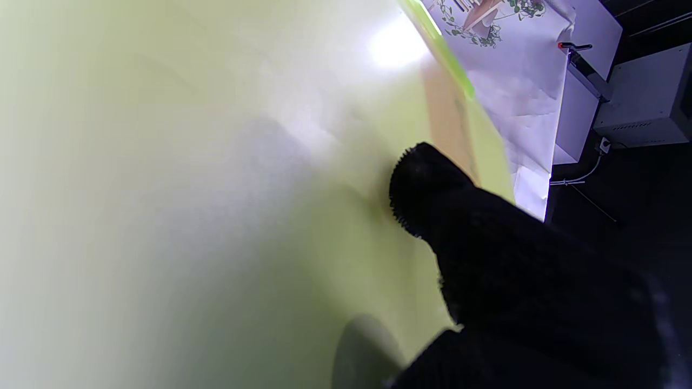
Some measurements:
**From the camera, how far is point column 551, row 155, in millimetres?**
I'd estimate 897 millimetres.

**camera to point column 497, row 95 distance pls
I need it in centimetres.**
It's about 85.4 centimetres away.

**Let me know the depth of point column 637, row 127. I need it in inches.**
Estimated at 65.4 inches.

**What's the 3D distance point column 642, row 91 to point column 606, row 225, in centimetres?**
Just about 81.5 centimetres.

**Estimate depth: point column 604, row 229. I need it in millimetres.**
Maybe 1875 millimetres.

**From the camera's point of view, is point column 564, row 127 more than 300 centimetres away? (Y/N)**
N

